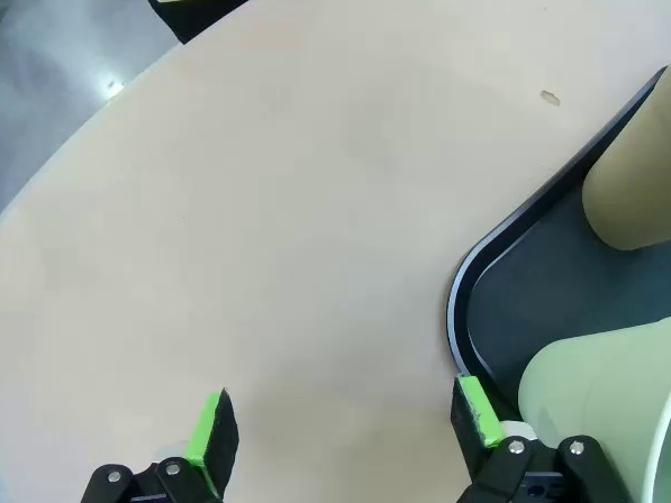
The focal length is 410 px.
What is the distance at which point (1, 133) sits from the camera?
1499 mm

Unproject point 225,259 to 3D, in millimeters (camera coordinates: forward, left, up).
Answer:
(266, 74, -6)

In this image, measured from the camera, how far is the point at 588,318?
224mm

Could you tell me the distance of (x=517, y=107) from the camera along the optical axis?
0.259 meters

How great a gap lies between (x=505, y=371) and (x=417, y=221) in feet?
0.356

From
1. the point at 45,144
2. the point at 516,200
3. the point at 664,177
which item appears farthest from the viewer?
the point at 45,144

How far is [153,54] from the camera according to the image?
1.424 meters

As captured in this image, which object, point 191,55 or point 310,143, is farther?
point 191,55

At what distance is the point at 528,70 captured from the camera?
264mm

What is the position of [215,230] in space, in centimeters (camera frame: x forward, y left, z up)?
(27.1, 8.3, 1.4)

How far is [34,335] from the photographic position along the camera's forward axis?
277 mm

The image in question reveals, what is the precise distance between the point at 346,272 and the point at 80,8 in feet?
7.637

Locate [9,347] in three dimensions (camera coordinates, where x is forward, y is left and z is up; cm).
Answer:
(28.0, 29.9, -8.9)

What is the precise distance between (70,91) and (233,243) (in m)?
1.788

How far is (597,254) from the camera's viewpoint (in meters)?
0.230

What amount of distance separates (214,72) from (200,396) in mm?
249

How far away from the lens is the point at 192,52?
1.012 ft

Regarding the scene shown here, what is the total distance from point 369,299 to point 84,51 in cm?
199.4

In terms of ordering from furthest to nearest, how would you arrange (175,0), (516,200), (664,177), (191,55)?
(175,0), (191,55), (516,200), (664,177)

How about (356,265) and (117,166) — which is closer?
(356,265)

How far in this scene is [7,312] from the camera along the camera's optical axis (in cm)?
28.7

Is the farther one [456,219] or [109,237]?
[109,237]

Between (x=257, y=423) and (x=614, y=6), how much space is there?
0.465 metres
